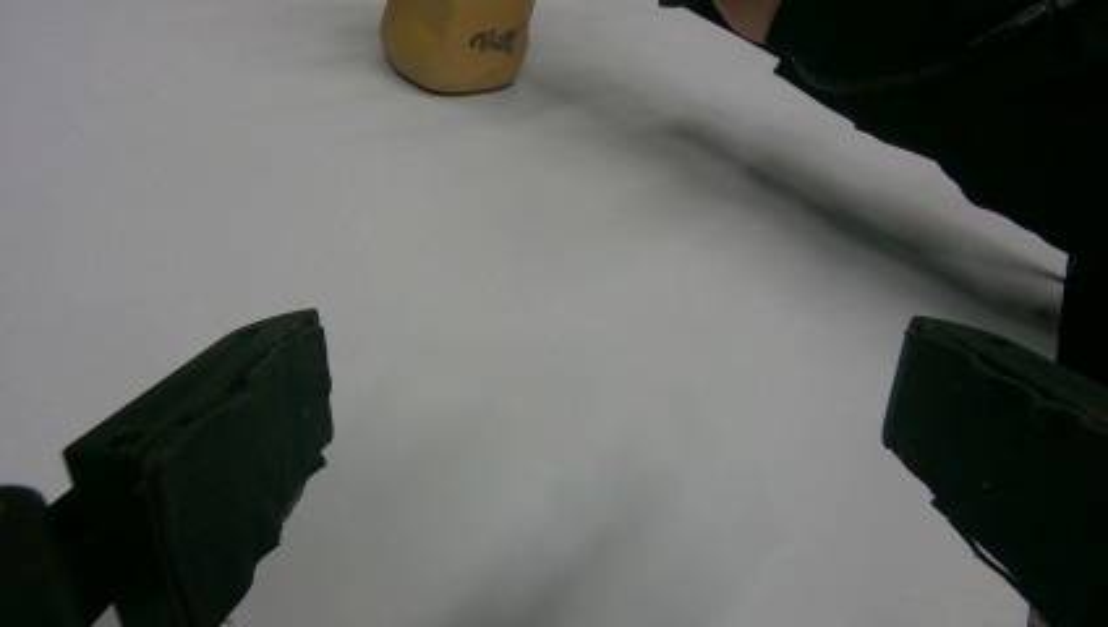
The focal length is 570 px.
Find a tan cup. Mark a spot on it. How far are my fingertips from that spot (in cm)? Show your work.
Where the fingertips would meet: at (602, 351), depth ≈ 11.4 cm
Tan cup: at (450, 40), depth ≈ 29.7 cm
Forward = object depth - fingertip depth = 29.7 - 11.4 = 18.3 cm
Right of the fingertips ≈ -6.4 cm
Down from the fingertips ≈ -15.1 cm
Straight-line distance = √(forward² + right² + down²) = √(18.3² + (-6.4)² + (-15.1)²) = 24.6 cm
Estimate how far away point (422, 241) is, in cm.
23.2
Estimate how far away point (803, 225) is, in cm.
32.8
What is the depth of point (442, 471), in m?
0.17
